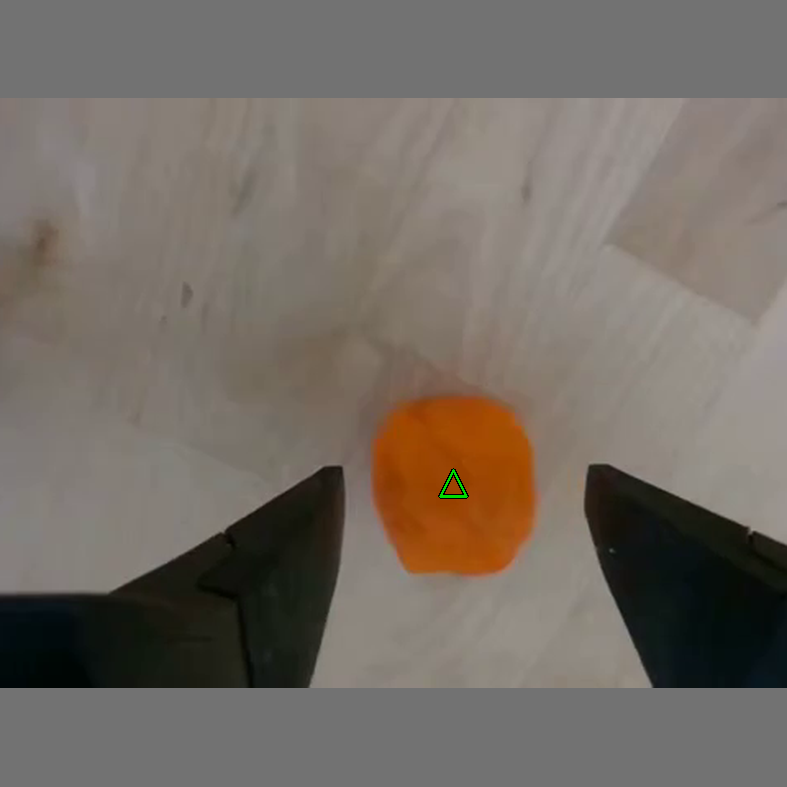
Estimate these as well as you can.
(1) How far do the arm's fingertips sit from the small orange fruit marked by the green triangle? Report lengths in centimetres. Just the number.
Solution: 0.4
